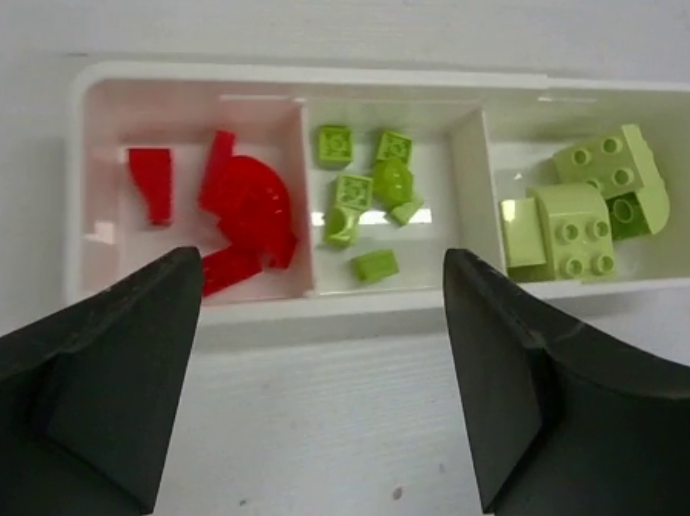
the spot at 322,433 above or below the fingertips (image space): below
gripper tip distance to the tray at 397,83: 0.12m
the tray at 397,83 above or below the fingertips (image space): above
